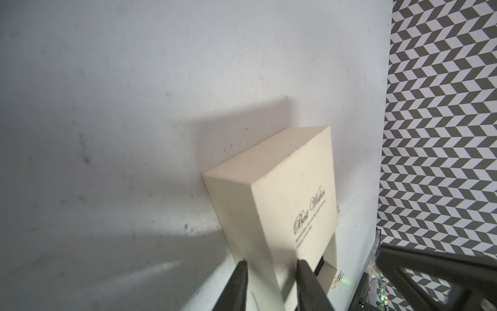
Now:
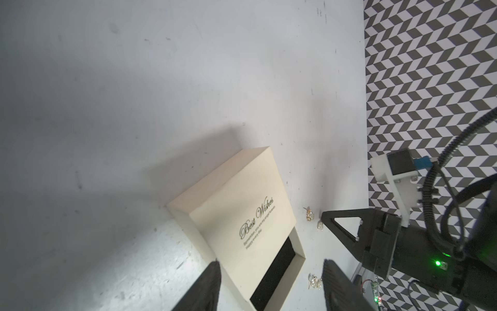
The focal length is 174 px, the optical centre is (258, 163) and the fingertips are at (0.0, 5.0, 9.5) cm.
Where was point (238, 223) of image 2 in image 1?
[294, 212]
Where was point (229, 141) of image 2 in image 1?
[279, 114]
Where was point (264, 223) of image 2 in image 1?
[314, 218]
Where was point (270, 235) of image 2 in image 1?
[316, 236]
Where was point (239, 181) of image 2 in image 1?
[301, 158]
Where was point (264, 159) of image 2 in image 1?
[323, 138]
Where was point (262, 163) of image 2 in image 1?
[321, 143]
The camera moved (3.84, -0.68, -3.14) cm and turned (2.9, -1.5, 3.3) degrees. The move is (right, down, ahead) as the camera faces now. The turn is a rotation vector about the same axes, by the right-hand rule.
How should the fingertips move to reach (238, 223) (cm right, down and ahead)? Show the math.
Same point in image 1: (294, 212)
Lens distortion: small
Without the rotation = (294, 212) rotated by (-2.9, 1.5, -3.3) degrees = (302, 220)
Disparity in x = 302 - 238 = 64 px
Pixels from centre = 302 - 258 = 44 px
Depth = (focal length * move right - pixels from centre * move ahead) / disparity = (174 * 3.84 - 44 * (-3.14)) / 64 = (668.16 - (-138.16)) / 64 = 806.32 / 64 = 12.6 cm
Right of the camera ≈ -1.4 cm
Down from the camera ≈ 4.1 cm
Offset = (right, down, depth) - fingertips = (-1.4, 4.1, 12.6) - (0.0, 5.0, 9.5) = (-1.4, -0.9, 3.1) cm
Between the fingers? no
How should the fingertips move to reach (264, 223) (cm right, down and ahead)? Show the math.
Same point in image 1: (314, 218)
Lens distortion: small
Without the rotation = (314, 218) rotated by (-2.9, 1.5, -3.3) degrees = (324, 225)
Disparity in x = 324 - 264 = 60 px
Pixels from centre = 324 - 258 = 66 px
Depth = (focal length * move right - pixels from centre * move ahead) / disparity = (174 * 3.84 - 66 * (-3.14)) / 60 = (668.16 - (-207.24)) / 60 = 875.4 / 60 = 14.6 cm
Right of the camera ≈ 0.4 cm
Down from the camera ≈ 4.7 cm
Offset = (right, down, depth) - fingertips = (0.4, 4.7, 14.6) - (0.0, 5.0, 9.5) = (0.4, -0.3, 5.1) cm
Between the fingers? no
